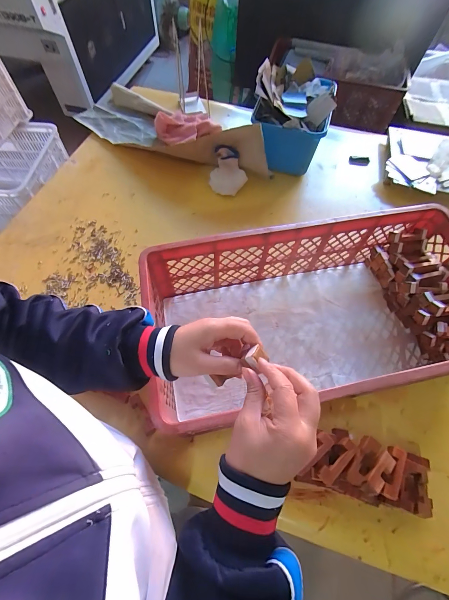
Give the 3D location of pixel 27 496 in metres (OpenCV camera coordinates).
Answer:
(-0.122, 0.122, 0.164)

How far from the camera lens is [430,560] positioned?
43.8 centimetres

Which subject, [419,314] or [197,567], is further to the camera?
[419,314]

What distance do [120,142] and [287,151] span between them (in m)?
0.56

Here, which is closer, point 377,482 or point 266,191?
point 377,482

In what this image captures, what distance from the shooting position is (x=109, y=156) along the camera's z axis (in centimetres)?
88.2

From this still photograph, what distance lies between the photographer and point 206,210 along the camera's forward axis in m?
0.80

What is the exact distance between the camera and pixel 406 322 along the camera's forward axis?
1.954ft

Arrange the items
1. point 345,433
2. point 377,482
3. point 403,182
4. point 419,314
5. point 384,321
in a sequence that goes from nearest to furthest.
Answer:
point 377,482 → point 345,433 → point 419,314 → point 384,321 → point 403,182

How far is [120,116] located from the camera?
0.97 metres

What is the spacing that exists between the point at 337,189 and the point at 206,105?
0.62m

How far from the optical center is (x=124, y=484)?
0.683 feet

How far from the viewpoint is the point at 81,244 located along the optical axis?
0.71 m

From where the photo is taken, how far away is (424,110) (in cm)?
130.9

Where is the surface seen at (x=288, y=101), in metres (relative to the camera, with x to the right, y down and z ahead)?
(0.191, -0.595, 0.797)

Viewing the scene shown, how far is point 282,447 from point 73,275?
65.4 cm

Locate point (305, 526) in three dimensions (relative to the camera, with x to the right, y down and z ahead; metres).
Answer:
(0.140, 0.391, 0.458)

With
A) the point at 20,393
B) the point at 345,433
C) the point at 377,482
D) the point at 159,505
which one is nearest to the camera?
the point at 20,393

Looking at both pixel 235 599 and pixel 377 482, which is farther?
pixel 377 482

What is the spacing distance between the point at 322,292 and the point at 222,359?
1.479 ft

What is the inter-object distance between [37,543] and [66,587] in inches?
1.14

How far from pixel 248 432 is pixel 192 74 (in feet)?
9.16

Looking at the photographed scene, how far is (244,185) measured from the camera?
0.79 metres
